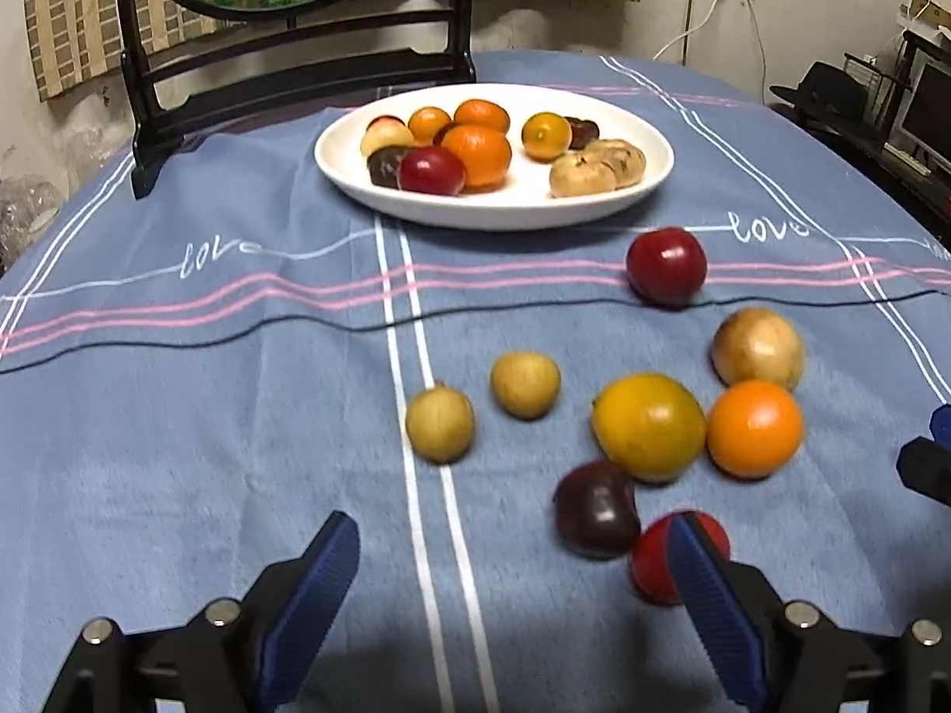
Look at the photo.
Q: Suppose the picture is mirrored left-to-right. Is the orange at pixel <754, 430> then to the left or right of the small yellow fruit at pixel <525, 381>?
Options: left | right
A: left
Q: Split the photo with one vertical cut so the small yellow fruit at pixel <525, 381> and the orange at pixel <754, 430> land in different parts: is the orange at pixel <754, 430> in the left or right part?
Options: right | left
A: right
